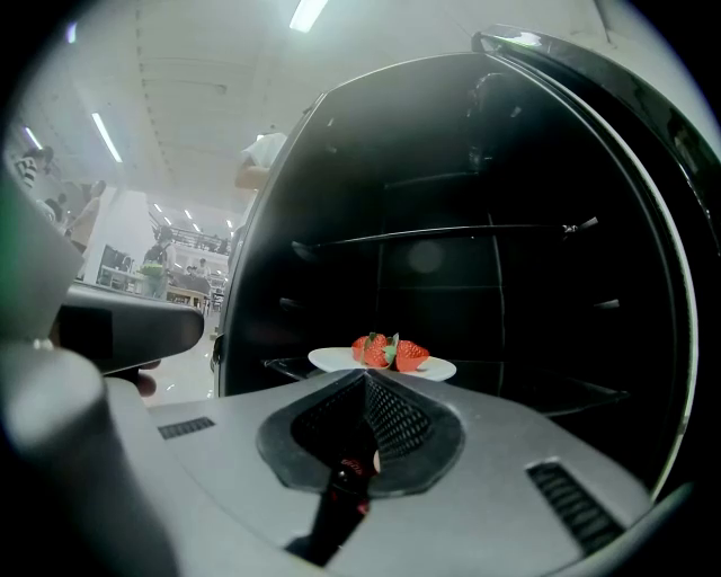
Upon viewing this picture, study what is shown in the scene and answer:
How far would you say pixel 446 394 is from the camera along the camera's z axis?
68mm

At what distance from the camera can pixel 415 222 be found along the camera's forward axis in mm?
411

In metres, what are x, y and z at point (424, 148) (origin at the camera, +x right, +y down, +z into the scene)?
(0.148, -0.337, 0.344)

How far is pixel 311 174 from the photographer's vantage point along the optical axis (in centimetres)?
21.4

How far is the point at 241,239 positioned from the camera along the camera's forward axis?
0.154 meters

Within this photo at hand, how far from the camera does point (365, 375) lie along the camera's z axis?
3.93 inches

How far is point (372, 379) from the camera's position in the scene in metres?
0.096

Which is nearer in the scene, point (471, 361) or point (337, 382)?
point (337, 382)

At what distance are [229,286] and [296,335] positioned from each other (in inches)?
3.60

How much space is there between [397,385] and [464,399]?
0.035 meters

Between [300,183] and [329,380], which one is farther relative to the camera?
[300,183]

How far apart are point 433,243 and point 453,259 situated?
6.1 cm

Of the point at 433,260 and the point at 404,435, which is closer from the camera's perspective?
the point at 404,435

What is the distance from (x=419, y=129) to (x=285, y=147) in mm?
303

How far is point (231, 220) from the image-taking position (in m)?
3.122

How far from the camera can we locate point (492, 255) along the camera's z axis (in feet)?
1.034

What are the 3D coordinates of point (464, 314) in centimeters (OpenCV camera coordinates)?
(20.4, 6.1, 31.6)
